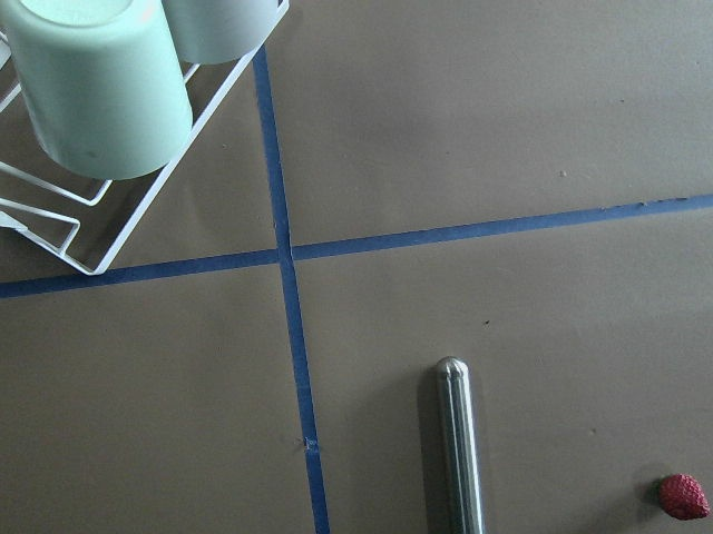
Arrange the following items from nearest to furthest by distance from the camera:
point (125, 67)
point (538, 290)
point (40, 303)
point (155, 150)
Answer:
point (125, 67) → point (155, 150) → point (40, 303) → point (538, 290)

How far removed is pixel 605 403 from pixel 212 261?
30.0cm

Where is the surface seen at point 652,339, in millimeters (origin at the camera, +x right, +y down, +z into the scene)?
(219, 52, 384)

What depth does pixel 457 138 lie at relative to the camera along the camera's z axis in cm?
36.6

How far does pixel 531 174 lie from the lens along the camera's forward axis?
37.2 cm

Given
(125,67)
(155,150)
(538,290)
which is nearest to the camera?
(125,67)

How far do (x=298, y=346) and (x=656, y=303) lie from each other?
0.266 meters

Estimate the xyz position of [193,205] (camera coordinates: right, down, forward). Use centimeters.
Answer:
(-10.9, -4.3, 34.7)

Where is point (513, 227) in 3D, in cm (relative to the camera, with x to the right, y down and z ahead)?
(11.2, -3.0, 37.1)

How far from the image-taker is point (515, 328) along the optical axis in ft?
1.221

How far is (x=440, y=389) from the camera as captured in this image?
13.97 inches

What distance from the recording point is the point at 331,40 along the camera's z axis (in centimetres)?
35.5

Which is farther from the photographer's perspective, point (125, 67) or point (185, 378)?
point (185, 378)

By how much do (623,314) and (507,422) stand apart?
0.117m

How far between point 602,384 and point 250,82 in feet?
1.081

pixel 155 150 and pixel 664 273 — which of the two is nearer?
pixel 155 150

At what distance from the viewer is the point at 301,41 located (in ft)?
1.159

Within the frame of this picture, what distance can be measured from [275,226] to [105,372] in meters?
0.148

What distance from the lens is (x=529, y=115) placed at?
37.1 cm

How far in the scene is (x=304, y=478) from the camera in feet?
1.170

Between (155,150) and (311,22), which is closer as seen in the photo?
(155,150)

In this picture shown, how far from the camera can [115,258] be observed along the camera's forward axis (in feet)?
1.121

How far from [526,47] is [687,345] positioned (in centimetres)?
25.1
